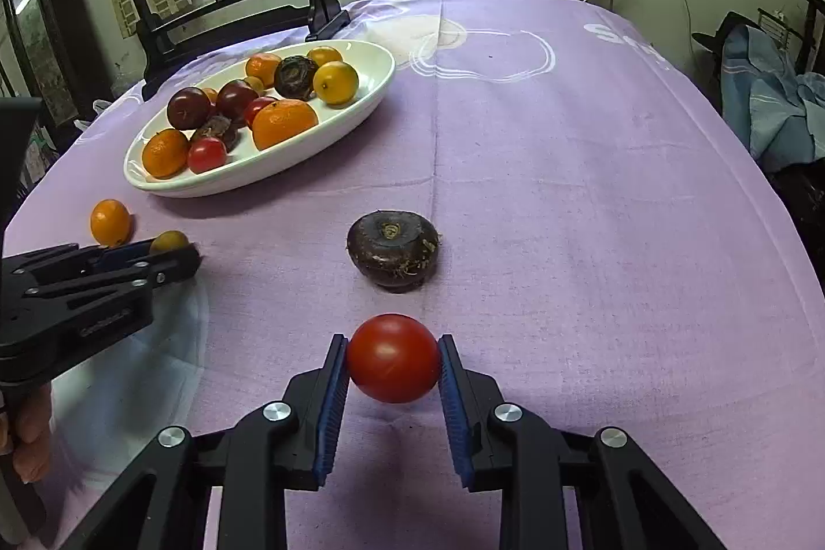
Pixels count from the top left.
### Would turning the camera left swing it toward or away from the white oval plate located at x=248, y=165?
toward

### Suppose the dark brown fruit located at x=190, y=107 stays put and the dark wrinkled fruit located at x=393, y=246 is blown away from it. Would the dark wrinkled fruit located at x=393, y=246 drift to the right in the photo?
yes

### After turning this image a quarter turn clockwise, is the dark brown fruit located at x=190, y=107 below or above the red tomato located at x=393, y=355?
above

